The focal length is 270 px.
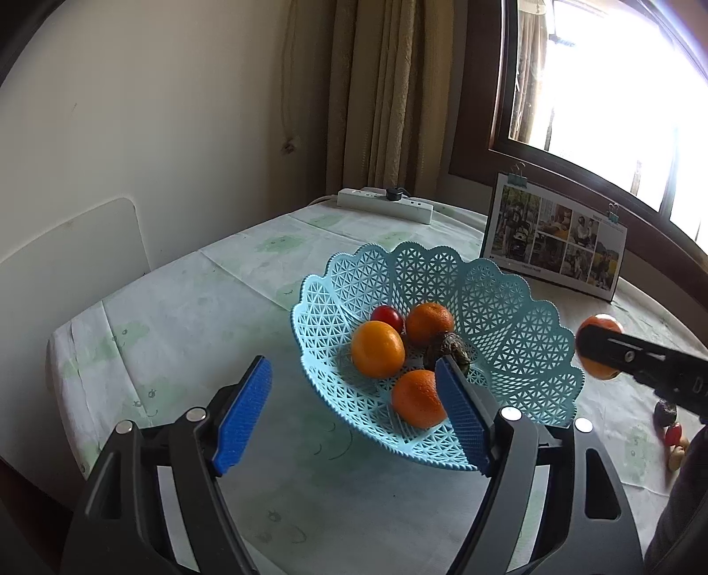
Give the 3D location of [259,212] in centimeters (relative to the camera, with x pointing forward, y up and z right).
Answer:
(73.5, 22.4, -26.7)

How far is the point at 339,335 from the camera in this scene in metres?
0.205

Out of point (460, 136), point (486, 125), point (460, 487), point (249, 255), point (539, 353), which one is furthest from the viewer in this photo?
point (460, 136)

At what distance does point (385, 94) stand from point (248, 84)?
1.227 ft

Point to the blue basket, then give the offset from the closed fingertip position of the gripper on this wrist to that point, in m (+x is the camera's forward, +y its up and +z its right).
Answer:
(521, 310), offset (0.086, 0.016, 0.158)

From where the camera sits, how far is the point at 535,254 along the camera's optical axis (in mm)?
348

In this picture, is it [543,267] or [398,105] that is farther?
[398,105]

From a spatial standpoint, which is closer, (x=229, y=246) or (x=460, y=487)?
(x=460, y=487)

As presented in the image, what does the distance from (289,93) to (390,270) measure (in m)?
0.685

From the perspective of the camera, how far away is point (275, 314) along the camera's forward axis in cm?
24.6

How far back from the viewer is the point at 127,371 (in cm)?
16.0

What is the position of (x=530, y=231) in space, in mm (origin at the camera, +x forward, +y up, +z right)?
(342, 89, 271)

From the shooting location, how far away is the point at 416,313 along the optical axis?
0.211 m

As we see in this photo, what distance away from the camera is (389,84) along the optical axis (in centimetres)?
59.4

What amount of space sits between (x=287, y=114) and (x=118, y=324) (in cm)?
70.9

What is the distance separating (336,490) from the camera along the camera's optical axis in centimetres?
12.3

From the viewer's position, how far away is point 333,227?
0.426 metres

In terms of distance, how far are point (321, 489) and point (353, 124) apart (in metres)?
0.855
